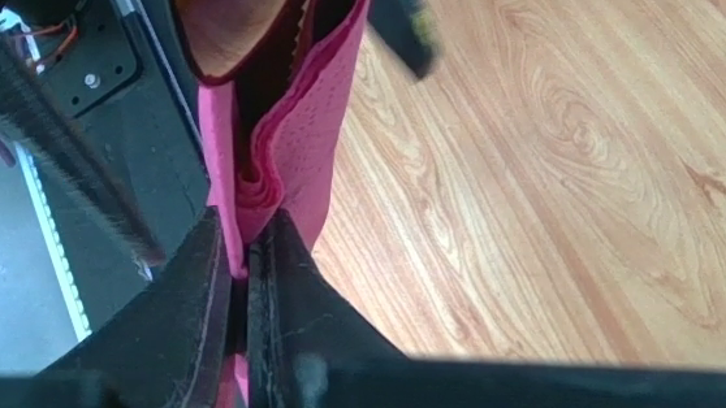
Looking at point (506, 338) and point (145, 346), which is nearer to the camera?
point (145, 346)

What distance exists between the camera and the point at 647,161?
0.46m

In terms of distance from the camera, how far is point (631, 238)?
1.494 ft

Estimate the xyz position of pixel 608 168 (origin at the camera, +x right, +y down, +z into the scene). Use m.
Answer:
(0.127, -0.020, 0.466)

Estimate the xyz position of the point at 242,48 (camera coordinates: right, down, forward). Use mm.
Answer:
(-15, -19, 100)

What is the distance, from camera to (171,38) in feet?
1.87

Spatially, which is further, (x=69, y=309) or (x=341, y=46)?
(x=69, y=309)

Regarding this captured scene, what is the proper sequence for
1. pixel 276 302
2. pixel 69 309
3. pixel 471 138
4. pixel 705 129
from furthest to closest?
pixel 69 309
pixel 471 138
pixel 705 129
pixel 276 302

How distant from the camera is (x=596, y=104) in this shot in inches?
18.65

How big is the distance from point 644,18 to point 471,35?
0.09 metres

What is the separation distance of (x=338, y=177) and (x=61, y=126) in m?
0.37

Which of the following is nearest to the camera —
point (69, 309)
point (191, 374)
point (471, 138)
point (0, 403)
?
point (0, 403)

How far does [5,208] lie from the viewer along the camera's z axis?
0.58 m

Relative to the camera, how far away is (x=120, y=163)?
563 mm

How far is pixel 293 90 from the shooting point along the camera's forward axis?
0.11 metres

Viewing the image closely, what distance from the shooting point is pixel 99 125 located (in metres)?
0.57

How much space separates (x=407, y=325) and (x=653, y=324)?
0.408 ft

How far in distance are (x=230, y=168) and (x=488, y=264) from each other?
37.7 cm

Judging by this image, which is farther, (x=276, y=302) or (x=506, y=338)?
(x=506, y=338)

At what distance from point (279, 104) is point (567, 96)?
1.277 feet

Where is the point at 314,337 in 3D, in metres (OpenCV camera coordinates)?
(-0.005, 0.014, 0.089)

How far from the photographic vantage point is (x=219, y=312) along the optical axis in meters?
0.10

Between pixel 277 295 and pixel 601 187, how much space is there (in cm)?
38.8
